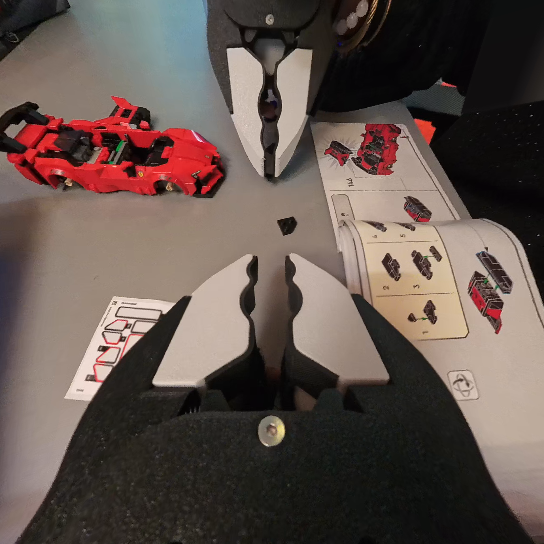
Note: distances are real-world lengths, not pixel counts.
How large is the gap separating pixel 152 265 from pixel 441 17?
0.388 meters

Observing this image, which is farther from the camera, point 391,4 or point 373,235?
point 391,4

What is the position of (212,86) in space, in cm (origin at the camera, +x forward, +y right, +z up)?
(31.7, -8.3, 25.8)

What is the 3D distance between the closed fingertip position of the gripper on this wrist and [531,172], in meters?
0.235

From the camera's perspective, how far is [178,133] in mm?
220

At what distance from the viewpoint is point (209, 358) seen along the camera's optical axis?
70 mm

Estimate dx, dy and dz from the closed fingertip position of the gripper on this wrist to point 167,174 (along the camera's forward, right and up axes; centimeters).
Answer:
(5.0, -8.9, 7.5)

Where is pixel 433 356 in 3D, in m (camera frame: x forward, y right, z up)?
(0.144, 0.102, -0.053)

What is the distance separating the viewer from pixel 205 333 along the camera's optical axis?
3.09 inches

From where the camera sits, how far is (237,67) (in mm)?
175

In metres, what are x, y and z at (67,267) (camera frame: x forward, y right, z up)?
(0.178, -0.160, 0.004)

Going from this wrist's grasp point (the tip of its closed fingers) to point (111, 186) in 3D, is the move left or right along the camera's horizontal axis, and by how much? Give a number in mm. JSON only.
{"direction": "left", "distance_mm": 146}

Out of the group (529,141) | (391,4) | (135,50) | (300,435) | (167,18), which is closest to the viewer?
(300,435)

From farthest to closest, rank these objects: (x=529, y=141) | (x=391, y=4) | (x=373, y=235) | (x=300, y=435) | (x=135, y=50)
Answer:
1. (x=135, y=50)
2. (x=391, y=4)
3. (x=529, y=141)
4. (x=373, y=235)
5. (x=300, y=435)

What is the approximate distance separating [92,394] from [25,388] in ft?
0.134

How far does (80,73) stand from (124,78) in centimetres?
6.1

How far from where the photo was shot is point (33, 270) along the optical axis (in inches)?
6.87

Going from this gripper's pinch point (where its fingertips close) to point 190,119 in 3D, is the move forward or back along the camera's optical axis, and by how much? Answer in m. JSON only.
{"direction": "forward", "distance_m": 0.133}

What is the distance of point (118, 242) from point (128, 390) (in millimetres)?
167

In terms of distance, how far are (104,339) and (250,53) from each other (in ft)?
0.758

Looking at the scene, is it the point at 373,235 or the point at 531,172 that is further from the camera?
the point at 531,172

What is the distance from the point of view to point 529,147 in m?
0.191

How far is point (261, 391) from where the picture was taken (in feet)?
0.470

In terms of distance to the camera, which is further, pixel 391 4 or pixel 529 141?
pixel 391 4

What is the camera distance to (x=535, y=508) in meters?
0.121

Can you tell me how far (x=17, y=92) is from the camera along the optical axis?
0.931 feet
